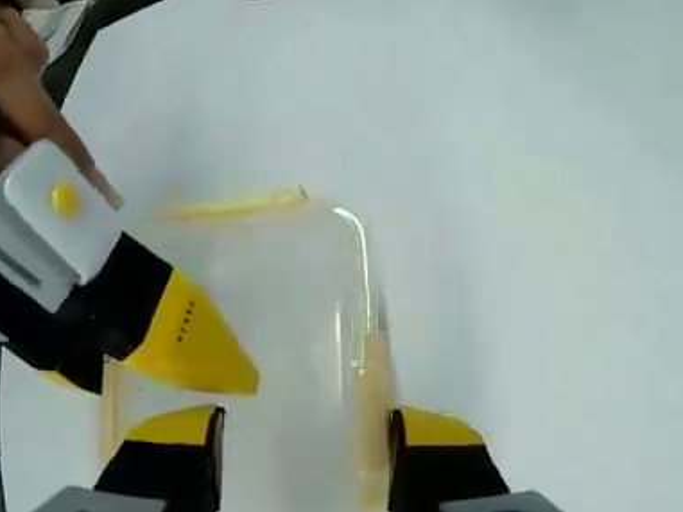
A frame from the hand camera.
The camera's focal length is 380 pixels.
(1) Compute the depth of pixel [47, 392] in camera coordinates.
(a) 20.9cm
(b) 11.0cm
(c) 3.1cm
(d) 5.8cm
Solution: a
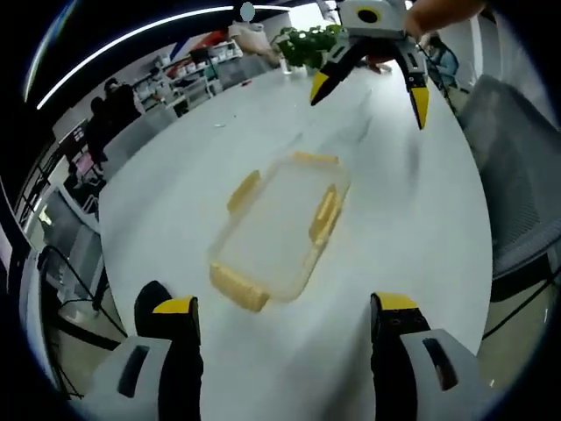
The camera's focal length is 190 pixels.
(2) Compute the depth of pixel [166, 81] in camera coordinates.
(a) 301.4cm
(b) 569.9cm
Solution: a
